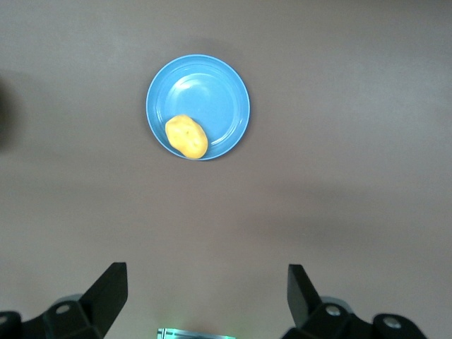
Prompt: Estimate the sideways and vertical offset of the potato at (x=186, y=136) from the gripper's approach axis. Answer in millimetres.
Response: Left by 62 mm, up by 82 mm.

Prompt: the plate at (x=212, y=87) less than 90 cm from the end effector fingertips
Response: Yes.

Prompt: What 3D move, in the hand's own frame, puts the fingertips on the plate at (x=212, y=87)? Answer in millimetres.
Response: Left by 16 mm, up by 177 mm, forward by 392 mm.

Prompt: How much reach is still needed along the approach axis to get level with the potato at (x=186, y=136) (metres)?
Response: About 0.355 m.

